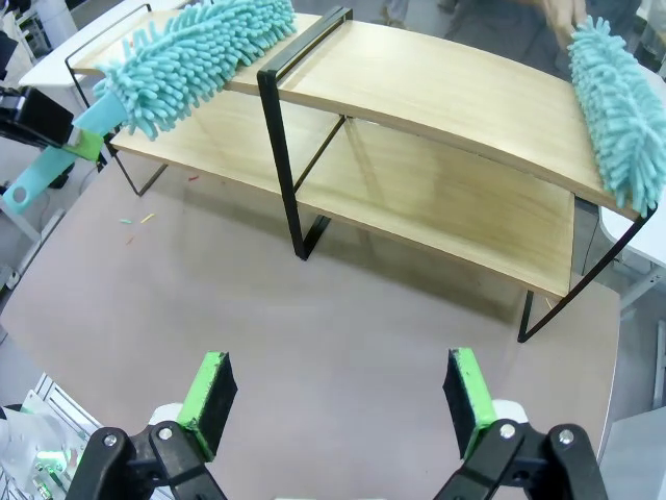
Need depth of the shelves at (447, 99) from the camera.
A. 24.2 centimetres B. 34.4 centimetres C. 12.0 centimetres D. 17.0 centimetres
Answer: B.
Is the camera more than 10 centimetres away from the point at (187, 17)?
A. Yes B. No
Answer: A.
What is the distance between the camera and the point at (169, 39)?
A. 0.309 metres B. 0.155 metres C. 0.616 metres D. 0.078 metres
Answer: A.
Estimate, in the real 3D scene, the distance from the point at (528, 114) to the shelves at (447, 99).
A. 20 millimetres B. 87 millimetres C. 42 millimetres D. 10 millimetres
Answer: B.
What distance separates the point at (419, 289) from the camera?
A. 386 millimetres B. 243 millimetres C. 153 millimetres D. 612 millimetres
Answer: D.
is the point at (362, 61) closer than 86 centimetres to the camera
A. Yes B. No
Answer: A.
